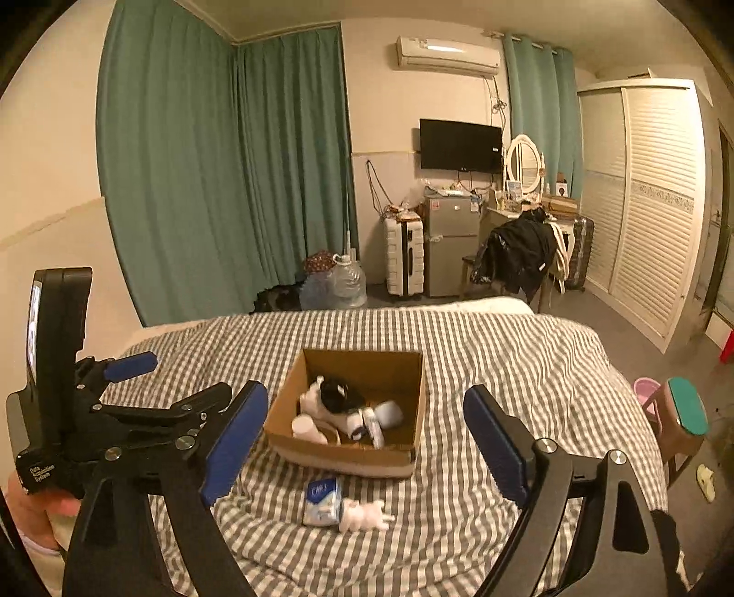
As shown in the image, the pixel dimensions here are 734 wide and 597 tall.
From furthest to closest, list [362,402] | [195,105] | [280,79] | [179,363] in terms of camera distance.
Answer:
1. [280,79]
2. [195,105]
3. [179,363]
4. [362,402]

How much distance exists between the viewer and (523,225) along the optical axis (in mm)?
1268

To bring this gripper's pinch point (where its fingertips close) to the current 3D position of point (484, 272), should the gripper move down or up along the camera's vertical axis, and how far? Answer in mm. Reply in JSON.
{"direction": "up", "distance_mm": 227}

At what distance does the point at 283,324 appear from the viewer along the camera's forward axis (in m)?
0.72

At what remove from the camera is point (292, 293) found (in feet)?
7.87

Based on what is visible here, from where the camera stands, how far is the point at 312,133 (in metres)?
2.04

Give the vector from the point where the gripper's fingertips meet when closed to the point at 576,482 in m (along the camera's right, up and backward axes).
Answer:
(0.061, -0.015, 0.076)

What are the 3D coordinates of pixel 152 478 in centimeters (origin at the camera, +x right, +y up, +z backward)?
(-6.4, -5.1, -5.4)

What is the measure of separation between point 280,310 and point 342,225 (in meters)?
0.91

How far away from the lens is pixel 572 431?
1.243 ft

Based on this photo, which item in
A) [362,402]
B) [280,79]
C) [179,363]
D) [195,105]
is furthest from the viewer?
[280,79]

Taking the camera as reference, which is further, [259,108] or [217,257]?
[259,108]

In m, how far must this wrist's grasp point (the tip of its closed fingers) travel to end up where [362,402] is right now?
0.34

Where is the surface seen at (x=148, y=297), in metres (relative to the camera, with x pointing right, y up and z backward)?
(-0.958, 0.045, -0.974)

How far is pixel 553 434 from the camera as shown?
0.39 m

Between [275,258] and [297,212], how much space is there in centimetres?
46.2

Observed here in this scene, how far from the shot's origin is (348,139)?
201.6 centimetres

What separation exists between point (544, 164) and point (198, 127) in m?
2.77

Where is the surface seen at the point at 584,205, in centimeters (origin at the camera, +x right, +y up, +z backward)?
(216.7, 101.9, -205.4)

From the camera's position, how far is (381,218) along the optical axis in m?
2.31

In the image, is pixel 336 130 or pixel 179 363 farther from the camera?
pixel 336 130

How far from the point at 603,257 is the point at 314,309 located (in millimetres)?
2620

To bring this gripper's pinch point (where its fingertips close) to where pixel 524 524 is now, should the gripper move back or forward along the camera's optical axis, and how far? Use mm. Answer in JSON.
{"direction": "back", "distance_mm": 85}

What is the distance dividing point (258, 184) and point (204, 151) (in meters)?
0.76

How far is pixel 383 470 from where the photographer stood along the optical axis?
0.35 meters

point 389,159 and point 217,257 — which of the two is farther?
point 389,159

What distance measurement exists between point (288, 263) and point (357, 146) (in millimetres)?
1208
